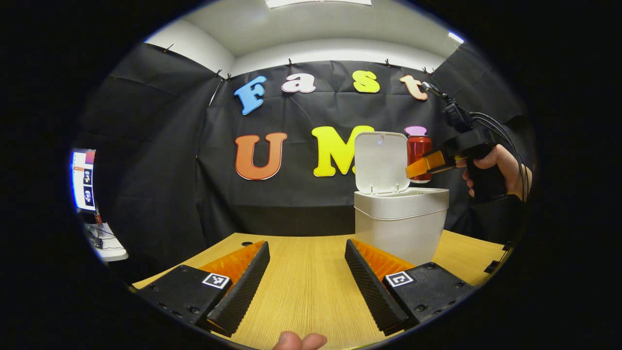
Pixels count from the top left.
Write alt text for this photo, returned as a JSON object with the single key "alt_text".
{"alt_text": "Fisheye view past two black and orange gripper jaws of a wooden table with an open white bin, a hand-held gripper holding a red object, and colorful letters on a black backdrop."}
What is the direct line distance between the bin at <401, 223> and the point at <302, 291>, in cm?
29.2 cm
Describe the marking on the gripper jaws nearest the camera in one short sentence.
Each jaw has a square black-and-white fiducial-style marker on it.
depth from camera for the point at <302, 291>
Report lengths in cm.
28.4 cm
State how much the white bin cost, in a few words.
Can't tell from the photo.
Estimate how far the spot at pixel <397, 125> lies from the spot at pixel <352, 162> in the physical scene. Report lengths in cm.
39.8 cm
